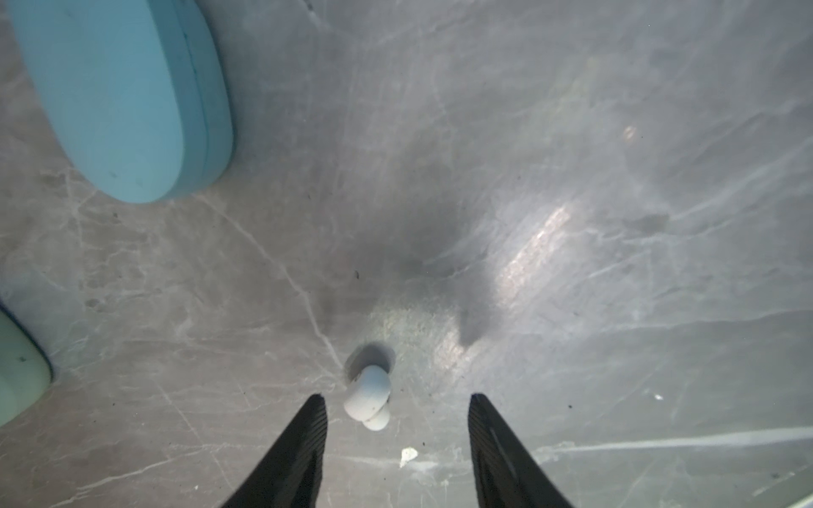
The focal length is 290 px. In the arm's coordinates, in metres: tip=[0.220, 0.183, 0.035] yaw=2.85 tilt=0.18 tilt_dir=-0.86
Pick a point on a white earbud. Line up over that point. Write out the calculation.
White earbud: pixel (369, 396)
Spot straight below the gripper: (402, 356)
Gap right in the image ≈ -0.011 m
Gap up in the image ≈ -0.008 m
Image right, in the arm's axes = (cos(yaw), sin(yaw)) = (cos(2.85), sin(2.85)) = (-0.958, 0.287)
Image up, in the arm's axes = (-sin(yaw), cos(yaw)) = (-0.287, -0.958)
Move = gap right · image right + gap up · image up = -0.011 · (-0.958, 0.287) + (-0.008) · (-0.287, -0.958) = (0.013, 0.005) m
New position = tip + move = (0.220, 0.183) + (0.013, 0.005) = (0.233, 0.188) m
Length of the move = √(0.013² + 0.005²) = 0.014 m
Lined up before the move (within 0.02 m)? 0.014 < 0.02, so yes
